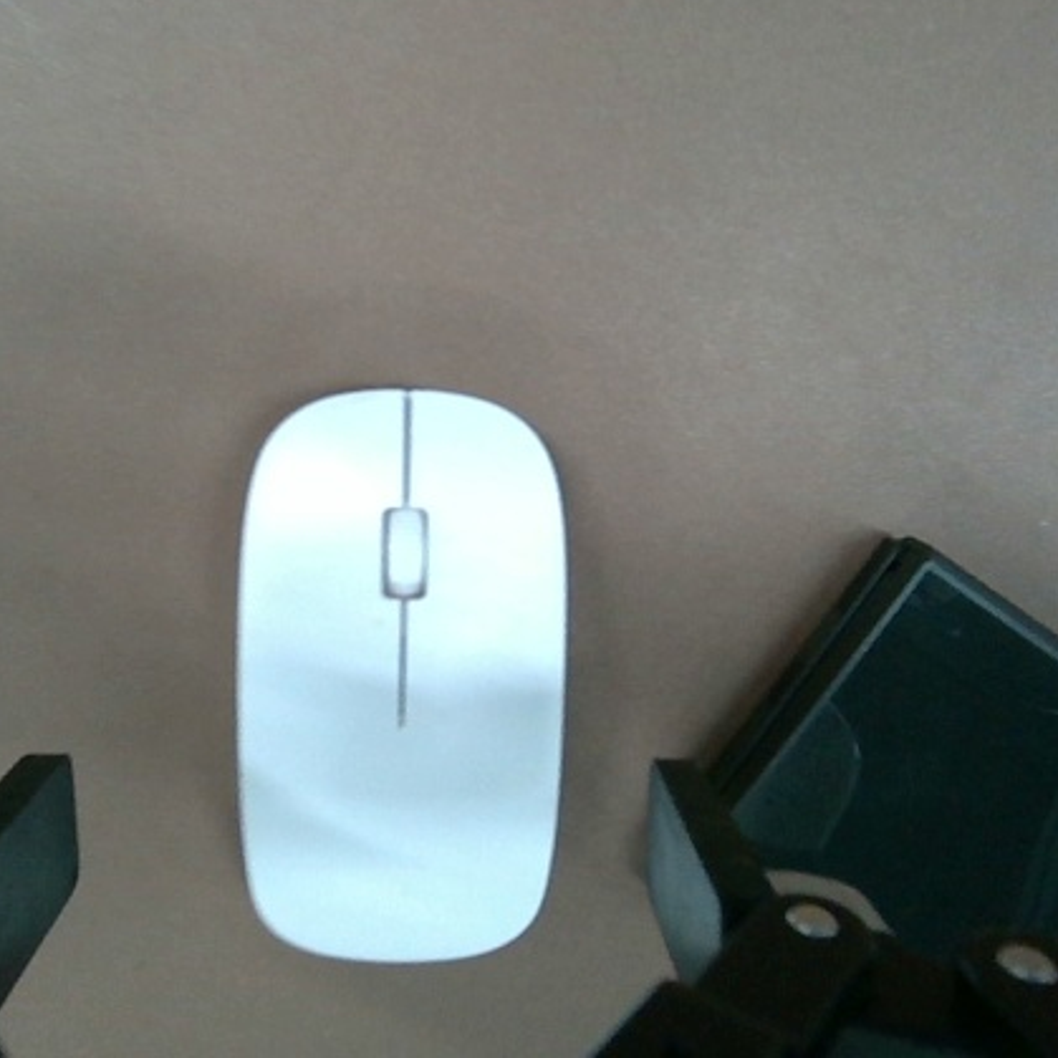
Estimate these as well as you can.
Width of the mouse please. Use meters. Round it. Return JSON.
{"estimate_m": 0.05}
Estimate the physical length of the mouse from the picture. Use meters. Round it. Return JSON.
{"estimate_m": 0.10}
